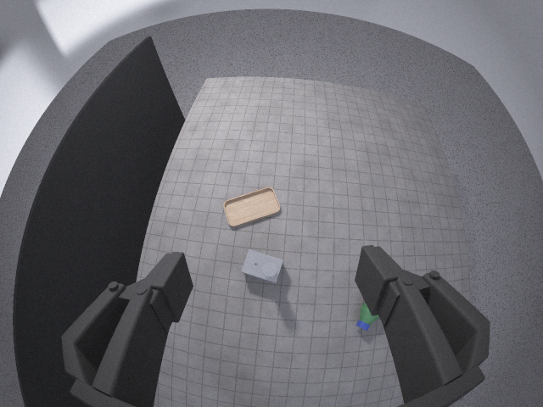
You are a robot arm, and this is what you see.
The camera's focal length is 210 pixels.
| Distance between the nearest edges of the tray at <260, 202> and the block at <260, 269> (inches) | 2.8 |
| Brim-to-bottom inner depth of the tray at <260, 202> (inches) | 0.3 |
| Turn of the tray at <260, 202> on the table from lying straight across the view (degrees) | 19 |
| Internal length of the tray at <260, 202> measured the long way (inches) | 4.9 |
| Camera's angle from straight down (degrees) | 23 |
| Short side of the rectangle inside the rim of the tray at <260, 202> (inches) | 2.6 |
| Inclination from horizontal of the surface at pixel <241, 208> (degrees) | 0 |
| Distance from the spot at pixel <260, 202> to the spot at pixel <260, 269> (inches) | 6.8 |
